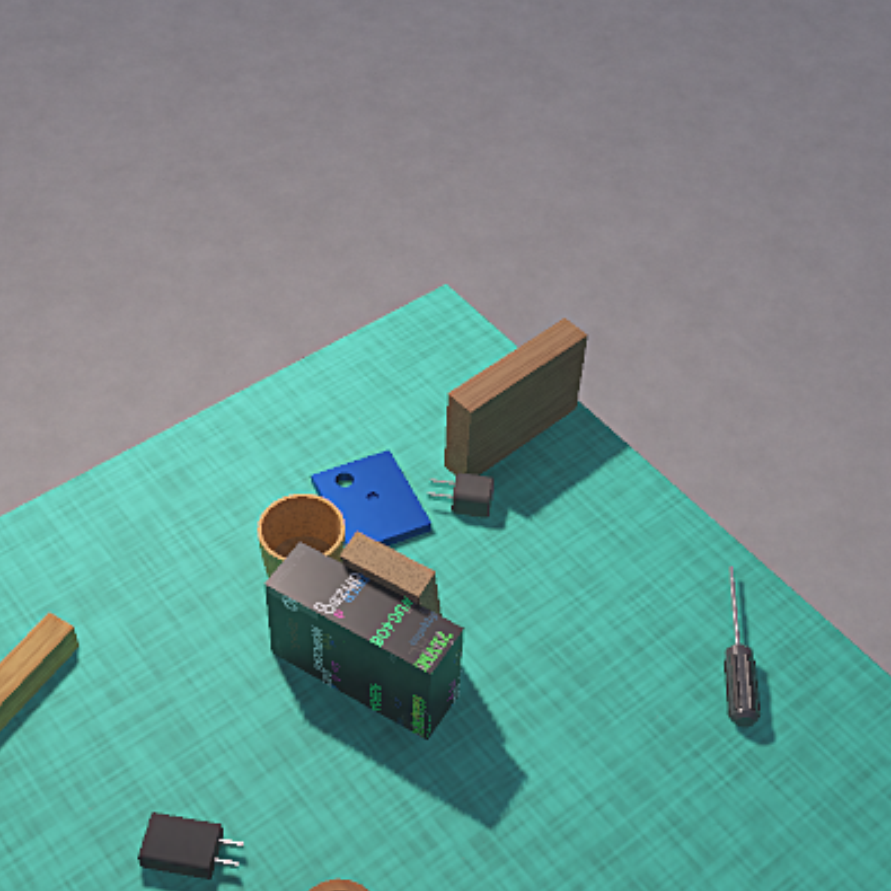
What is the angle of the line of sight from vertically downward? 41°.
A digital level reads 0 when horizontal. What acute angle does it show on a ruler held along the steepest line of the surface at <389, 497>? 1°.
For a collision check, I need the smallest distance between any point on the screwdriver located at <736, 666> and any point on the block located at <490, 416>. 17.9 cm.
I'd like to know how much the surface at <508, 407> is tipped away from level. 90°.
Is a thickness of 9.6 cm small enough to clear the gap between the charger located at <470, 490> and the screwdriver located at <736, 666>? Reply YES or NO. YES.
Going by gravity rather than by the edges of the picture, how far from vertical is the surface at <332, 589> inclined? 90°.
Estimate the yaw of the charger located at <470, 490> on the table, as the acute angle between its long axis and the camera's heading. 84°.
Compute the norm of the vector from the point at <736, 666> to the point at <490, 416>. 24.2 cm.
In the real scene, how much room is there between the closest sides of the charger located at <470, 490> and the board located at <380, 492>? 0.6 cm.
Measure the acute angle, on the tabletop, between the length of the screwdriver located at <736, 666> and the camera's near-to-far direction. 1°.
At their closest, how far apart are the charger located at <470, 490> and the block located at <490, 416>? 0.6 cm.
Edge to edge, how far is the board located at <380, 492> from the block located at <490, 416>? 3.3 cm.
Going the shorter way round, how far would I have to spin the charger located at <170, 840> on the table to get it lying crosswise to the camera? 9°.
